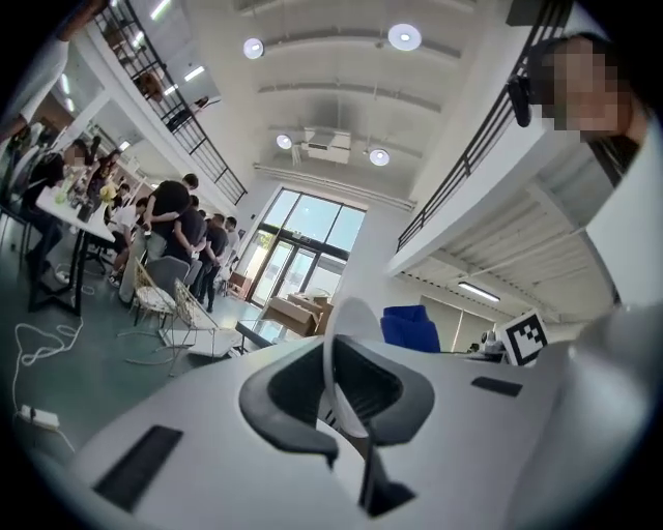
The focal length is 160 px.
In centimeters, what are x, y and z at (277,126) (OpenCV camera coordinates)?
(-197.9, -512.6, 467.7)

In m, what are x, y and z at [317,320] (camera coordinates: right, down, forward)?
(-0.224, 1.126, 2.856)

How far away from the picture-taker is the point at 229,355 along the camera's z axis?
1.478 meters

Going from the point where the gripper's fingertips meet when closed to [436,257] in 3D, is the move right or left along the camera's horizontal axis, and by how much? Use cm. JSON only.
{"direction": "right", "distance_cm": 188.3}

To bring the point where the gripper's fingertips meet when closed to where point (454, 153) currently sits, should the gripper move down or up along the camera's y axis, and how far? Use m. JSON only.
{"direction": "up", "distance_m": 2.562}

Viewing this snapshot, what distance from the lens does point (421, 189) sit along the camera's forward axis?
4148mm

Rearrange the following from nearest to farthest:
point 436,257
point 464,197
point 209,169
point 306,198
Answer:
point 464,197 < point 436,257 < point 209,169 < point 306,198

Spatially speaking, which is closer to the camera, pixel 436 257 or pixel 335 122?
pixel 436 257

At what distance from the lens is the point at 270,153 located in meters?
5.699

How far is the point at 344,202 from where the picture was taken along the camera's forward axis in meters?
5.423

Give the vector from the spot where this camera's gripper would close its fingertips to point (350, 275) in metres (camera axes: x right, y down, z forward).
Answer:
(0.612, 0.370, 4.381)

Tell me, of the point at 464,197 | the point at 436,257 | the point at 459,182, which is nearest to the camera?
the point at 464,197

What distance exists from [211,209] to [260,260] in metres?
2.488

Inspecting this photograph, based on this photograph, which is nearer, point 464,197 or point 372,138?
point 464,197

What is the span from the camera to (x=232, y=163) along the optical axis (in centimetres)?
443.3

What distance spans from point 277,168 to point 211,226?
171.86 inches

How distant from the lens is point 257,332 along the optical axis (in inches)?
40.46

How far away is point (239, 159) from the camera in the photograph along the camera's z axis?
15.234ft

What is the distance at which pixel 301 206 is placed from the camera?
5.658m

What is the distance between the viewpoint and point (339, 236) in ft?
16.800

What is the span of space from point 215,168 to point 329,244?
4537mm

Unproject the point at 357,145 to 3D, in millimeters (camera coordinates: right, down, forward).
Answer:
(933, -3791, 4367)

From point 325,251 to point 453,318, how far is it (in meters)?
4.694

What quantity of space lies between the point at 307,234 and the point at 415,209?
3708 millimetres

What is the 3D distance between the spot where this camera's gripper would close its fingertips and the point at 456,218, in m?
2.018

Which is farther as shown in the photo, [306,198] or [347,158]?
[306,198]

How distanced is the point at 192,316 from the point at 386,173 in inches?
242.47
